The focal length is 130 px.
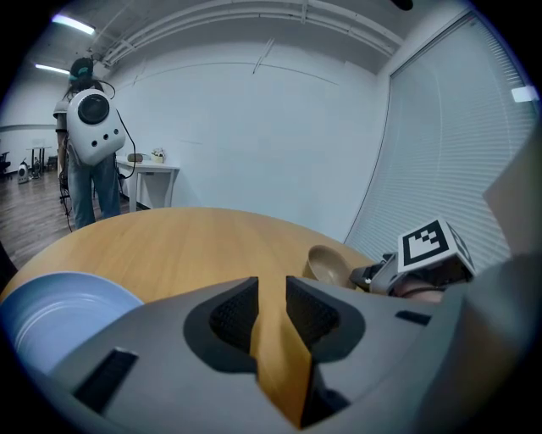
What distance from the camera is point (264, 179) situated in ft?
3.85

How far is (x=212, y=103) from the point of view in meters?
1.01

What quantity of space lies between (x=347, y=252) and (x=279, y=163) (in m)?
0.94

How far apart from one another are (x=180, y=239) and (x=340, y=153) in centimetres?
134.3

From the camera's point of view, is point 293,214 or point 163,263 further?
point 293,214

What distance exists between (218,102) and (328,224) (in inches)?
66.68

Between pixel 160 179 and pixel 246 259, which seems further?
pixel 160 179

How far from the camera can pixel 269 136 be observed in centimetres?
107.5

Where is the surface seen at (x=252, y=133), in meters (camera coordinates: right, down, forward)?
(-0.174, -0.778, 1.077)

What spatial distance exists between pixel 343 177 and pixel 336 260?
1118 millimetres

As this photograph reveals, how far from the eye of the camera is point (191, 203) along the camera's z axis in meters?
1.28

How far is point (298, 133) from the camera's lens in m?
1.05

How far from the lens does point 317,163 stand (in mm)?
1098

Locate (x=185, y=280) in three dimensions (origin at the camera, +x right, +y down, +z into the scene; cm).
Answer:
(-12.9, 9.7, 15.7)

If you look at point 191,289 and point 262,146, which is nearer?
point 191,289

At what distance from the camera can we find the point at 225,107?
1021 mm

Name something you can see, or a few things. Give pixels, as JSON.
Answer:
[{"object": "plate", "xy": [52, 309]}]

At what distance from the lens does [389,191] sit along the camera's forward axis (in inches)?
25.53
